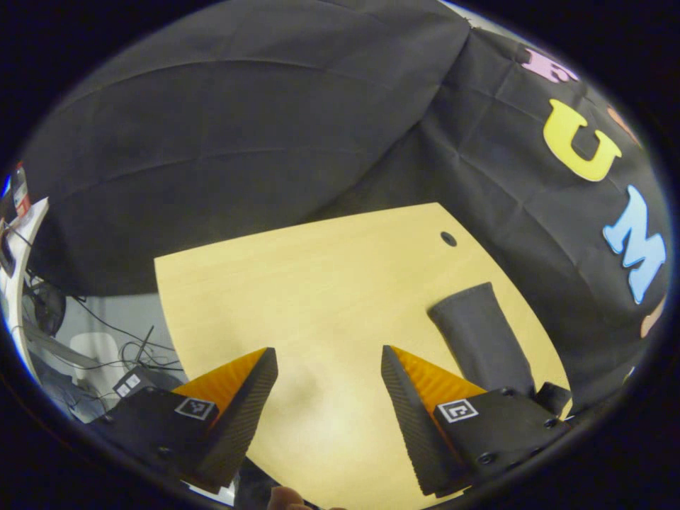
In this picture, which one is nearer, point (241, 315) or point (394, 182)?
point (241, 315)

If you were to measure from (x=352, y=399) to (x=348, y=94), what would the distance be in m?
1.067

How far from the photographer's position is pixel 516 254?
0.706m

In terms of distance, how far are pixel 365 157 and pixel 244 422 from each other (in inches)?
48.74

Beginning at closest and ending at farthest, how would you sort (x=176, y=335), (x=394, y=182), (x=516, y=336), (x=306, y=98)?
(x=176, y=335)
(x=516, y=336)
(x=306, y=98)
(x=394, y=182)

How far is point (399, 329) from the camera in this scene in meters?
0.369

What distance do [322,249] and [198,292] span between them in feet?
0.815

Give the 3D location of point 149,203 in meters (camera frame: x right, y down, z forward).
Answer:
(-0.685, -0.218, 0.587)

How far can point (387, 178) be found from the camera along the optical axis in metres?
1.276

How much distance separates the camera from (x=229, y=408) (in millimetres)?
66

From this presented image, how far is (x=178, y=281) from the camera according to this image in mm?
295

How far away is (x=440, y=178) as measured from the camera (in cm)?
99.0

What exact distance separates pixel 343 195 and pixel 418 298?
3.136 ft

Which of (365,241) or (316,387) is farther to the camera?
(365,241)

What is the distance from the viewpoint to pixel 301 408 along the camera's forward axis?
0.761 ft

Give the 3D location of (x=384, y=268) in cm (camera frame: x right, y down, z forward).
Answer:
(9.4, 3.1, 46.7)

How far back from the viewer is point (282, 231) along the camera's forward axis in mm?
447

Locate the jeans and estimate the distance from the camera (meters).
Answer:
(482,340), 0.408 meters
